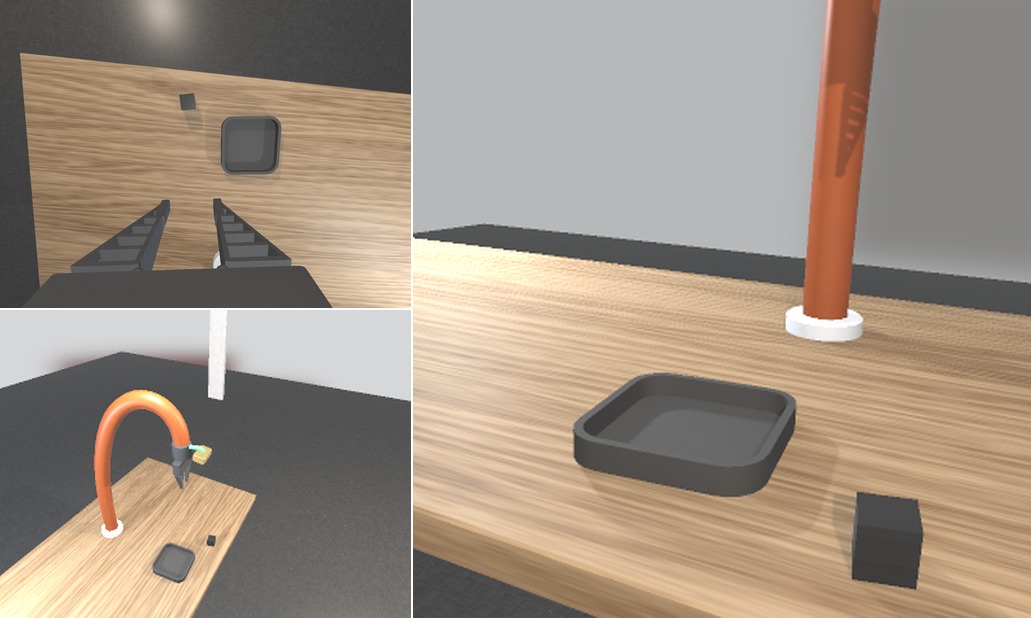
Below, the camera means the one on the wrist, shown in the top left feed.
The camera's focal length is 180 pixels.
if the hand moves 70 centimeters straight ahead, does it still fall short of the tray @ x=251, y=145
no

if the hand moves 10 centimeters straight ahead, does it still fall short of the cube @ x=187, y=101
yes

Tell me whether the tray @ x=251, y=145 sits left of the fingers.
no

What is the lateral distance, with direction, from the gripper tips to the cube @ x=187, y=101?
left: 0.022 meters

